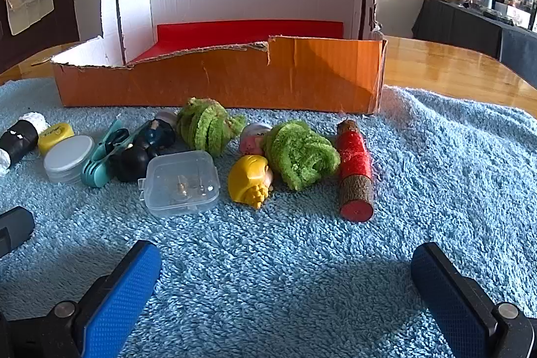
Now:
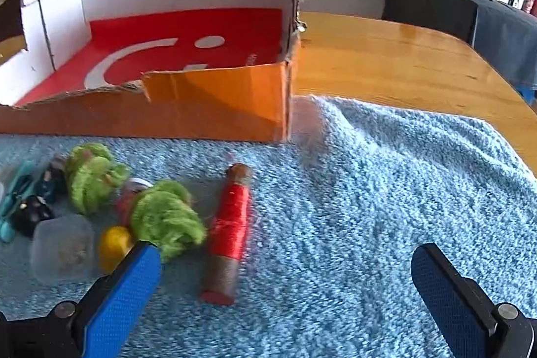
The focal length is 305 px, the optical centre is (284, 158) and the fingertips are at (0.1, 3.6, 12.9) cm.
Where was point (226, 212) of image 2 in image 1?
[350, 149]
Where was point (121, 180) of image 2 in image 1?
[241, 128]
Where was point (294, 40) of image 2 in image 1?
[376, 34]
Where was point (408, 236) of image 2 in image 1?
[489, 176]
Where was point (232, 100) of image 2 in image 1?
[340, 68]
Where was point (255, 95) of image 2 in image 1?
[358, 66]
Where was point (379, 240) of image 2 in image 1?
[469, 178]
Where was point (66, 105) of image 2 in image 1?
[172, 68]
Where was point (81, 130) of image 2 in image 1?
[176, 101]
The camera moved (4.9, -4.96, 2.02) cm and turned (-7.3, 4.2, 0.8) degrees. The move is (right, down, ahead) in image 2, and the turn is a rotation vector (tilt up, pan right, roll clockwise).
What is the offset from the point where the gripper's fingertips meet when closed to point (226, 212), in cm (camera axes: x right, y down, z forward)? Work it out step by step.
Same point in image 1: (350, 149)
Lens distortion: small
Without the rotation = (350, 149) rotated by (7.3, -4.2, -0.8) degrees = (327, 109)
Shift in y = 109 - 212 = -103 px
Pixels from centre = 109 - 158 = -49 px
Depth = (focal length × move down - pixels from centre × move ahead) / shift = (305 × (-4.96) - (-49) × 2.02) / (-103) = (-1512.8 - (-98.98)) / (-103) = -1413.82 / (-103) = 13.7 cm
Right of the camera = (x - centre x) × depth / focal length = (226 - 284) × 13.7 / 305 = -2.6 cm
Down from the camera = (y - centre y) × depth / focal length = (212 - 158) × 13.7 / 305 = 2.4 cm
Offset = (right, down, depth) - fingertips = (-2.6, 2.4, 13.7) - (0.1, 3.6, 12.9) = (-2.7, -1.2, 0.8) cm
Between the fingers? maybe
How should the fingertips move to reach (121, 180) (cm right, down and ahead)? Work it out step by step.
Same point in image 1: (241, 128)
Lens distortion: too large to triangulate
Depth ≈ 14.2 cm
Right of the camera ≈ -8.5 cm
Down from the camera ≈ 1.1 cm
Offset = (right, down, depth) - fingertips = (-8.5, 1.1, 14.2) - (0.1, 3.6, 12.9) = (-8.6, -2.5, 1.3) cm
Between the fingers? no
